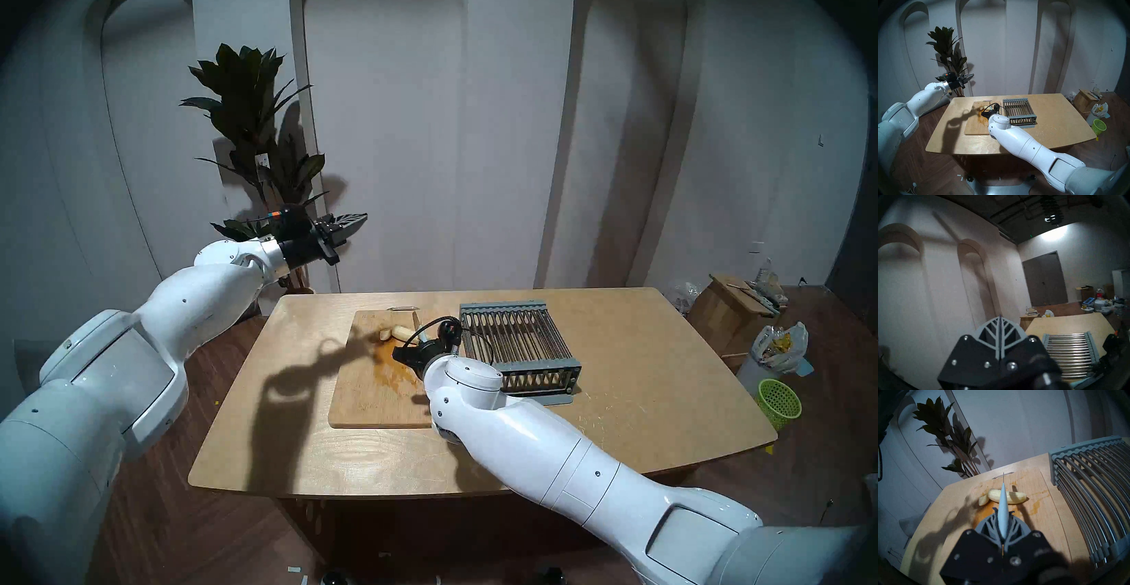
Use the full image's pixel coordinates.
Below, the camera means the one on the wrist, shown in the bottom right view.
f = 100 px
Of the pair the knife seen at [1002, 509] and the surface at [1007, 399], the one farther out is the surface at [1007, 399].
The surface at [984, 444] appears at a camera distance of 57.2 inches.
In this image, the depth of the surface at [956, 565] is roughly 1.9 inches.
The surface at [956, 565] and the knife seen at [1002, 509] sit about 2.6 inches from each other.
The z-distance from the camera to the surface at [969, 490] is 15.4 inches.
